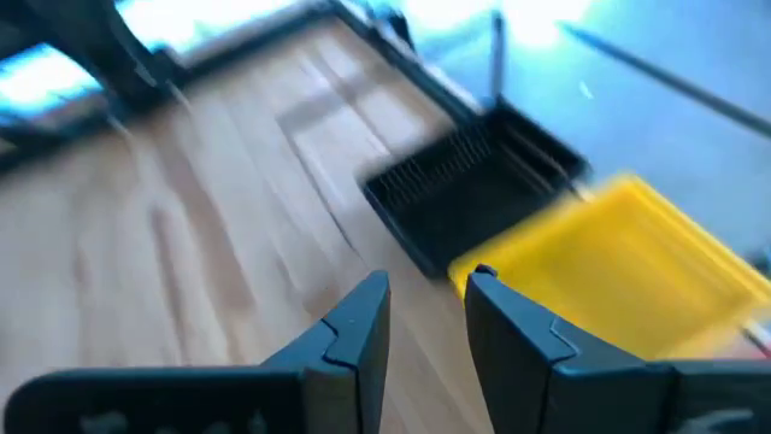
(1) To group a napkin with the yellow basket @ (608, 258), which side of the photo, right or left, should it be placed on?
a) right b) left
Solution: a) right
(2) The yellow basket @ (608, 258) would fall on which page of a book spread, right or left, if the image is printed as-is?
a) right b) left
Solution: a) right
